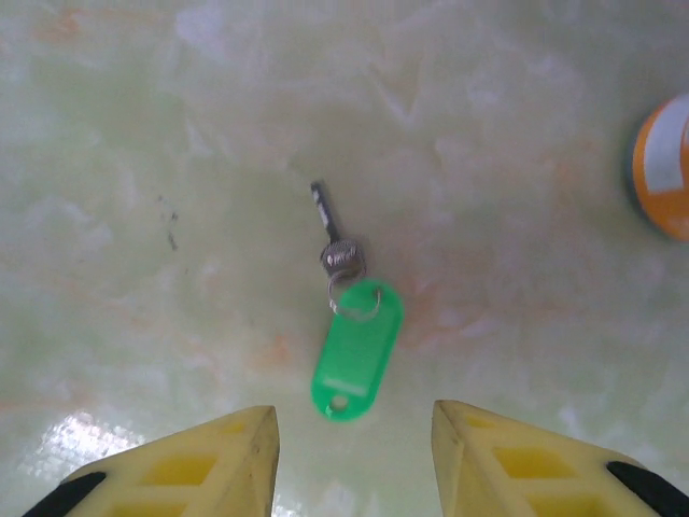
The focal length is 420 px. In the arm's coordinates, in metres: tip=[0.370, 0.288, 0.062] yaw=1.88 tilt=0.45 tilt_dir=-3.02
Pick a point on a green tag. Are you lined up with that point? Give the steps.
Green tag: pixel (360, 344)
Going straight down, the gripper lands at: (342, 372)
Error right in the picture ~ 0.006 m
Error up in the picture ~ 0.010 m
Picture right, in the arm's axes = (cos(yaw), sin(yaw)) = (cos(1.88), sin(1.88)) = (-0.304, 0.953)
Picture up, in the arm's axes = (-sin(yaw), cos(yaw)) = (-0.953, -0.304)
Move = error right * picture right + error up * picture up = 0.006 * (-0.304, 0.953) + 0.010 * (-0.953, -0.304) = (-0.011, 0.003) m
New position = tip + move = (0.370, 0.288) + (-0.011, 0.003) = (0.359, 0.291) m
Distance to move = sqrt((-0.011)**2 + 0.003**2) = 0.011 m
Lined up (within 0.02 m)? 0.011 < 0.02, so yes
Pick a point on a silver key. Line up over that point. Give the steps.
Silver key: pixel (342, 261)
Going straight down, the gripper lands at: (342, 372)
Error right in the picture ~ 0.001 m
Error up in the picture ~ 0.037 m
Picture right, in the arm's axes = (cos(yaw), sin(yaw)) = (cos(1.88), sin(1.88)) = (-0.304, 0.953)
Picture up, in the arm's axes = (-sin(yaw), cos(yaw)) = (-0.953, -0.304)
Move = error right * picture right + error up * picture up = 0.001 * (-0.304, 0.953) + 0.037 * (-0.953, -0.304) = (-0.036, -0.010) m
New position = tip + move = (0.370, 0.288) + (-0.036, -0.010) = (0.334, 0.278) m
Distance to move = sqrt((-0.036)**2 + (-0.010)**2) = 0.037 m
Lined up before moving (within 0.02 m)? 0.037 >= 0.02, so no
